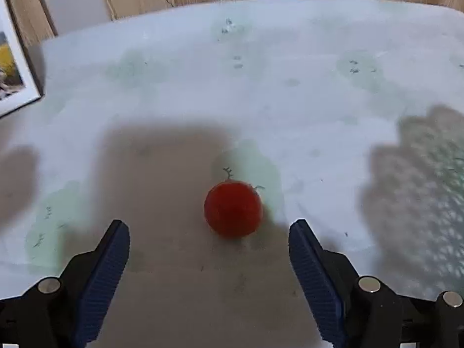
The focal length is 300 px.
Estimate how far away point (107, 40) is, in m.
0.335
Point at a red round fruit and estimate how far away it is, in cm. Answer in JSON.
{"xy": [233, 205], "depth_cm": 14.0}
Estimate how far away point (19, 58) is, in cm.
27.1
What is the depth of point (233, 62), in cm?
27.0
